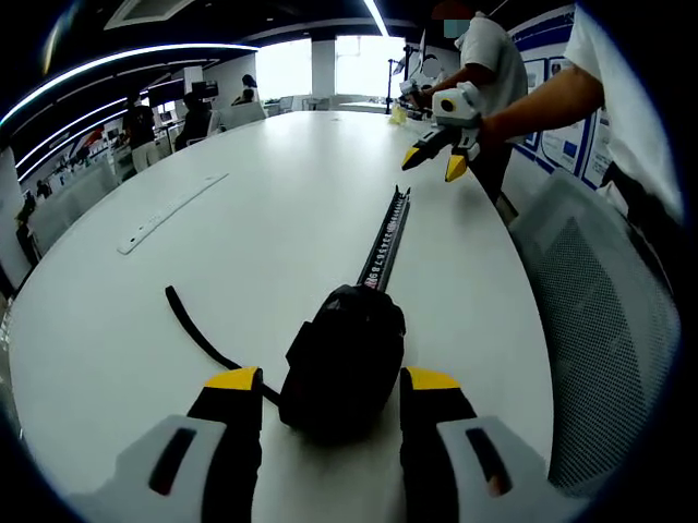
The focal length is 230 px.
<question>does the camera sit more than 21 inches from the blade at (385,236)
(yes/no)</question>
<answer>no</answer>
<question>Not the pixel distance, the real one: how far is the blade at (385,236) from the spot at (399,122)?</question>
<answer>approximately 46.3 inches</answer>
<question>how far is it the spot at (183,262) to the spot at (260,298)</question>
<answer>approximately 5.1 inches</answer>
